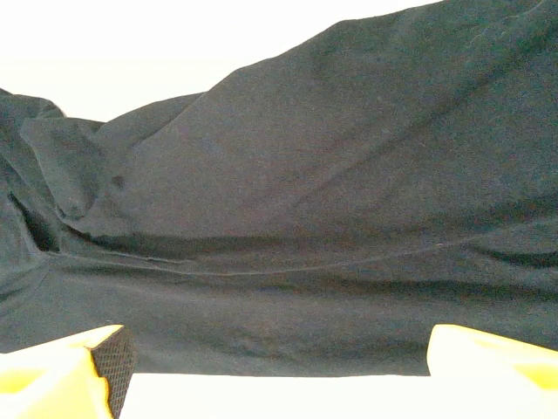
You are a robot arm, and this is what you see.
deeper of the spot at pixel (34, 363) and the spot at pixel (365, 337) - The spot at pixel (365, 337)
the spot at pixel (153, 396) range from camera - 300 millimeters
the spot at pixel (310, 77) z-depth - 208 millimeters
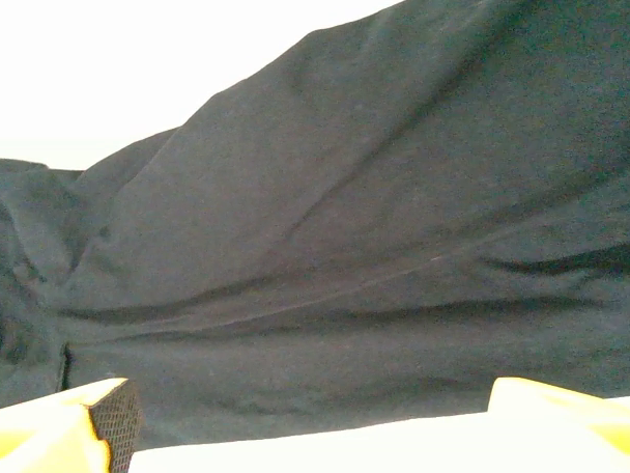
deeper of the spot at pixel (266, 234) and the spot at pixel (568, 295) - The spot at pixel (266, 234)
the spot at pixel (316, 409) range from camera - 235 millimeters
the spot at pixel (307, 194) z-depth - 227 millimeters
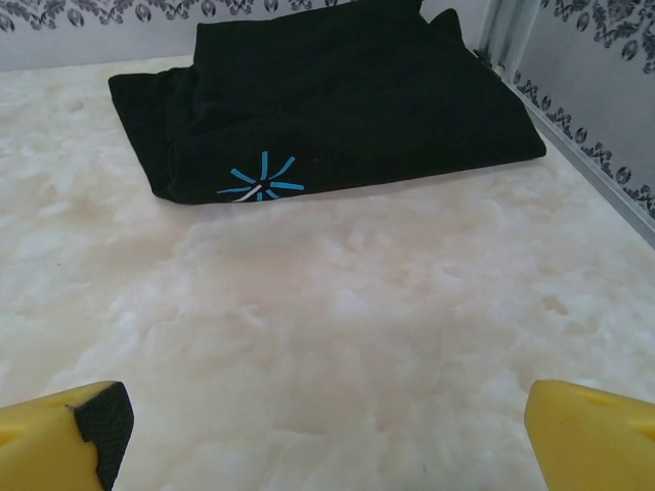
deeper of the spot at pixel (501, 139) and the spot at pixel (250, 129) - The spot at pixel (501, 139)
the spot at pixel (417, 337) range from camera - 200 millimeters
the spot at pixel (384, 330) z-depth - 202 millimeters
